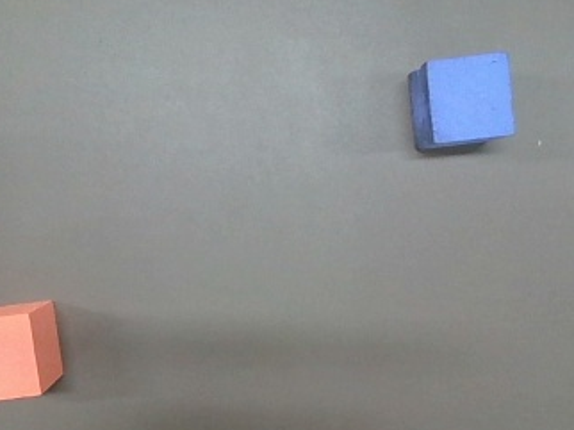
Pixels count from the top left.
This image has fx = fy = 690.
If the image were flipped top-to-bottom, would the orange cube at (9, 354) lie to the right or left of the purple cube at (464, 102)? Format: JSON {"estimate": "left"}
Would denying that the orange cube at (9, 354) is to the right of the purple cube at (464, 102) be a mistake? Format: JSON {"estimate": "no"}
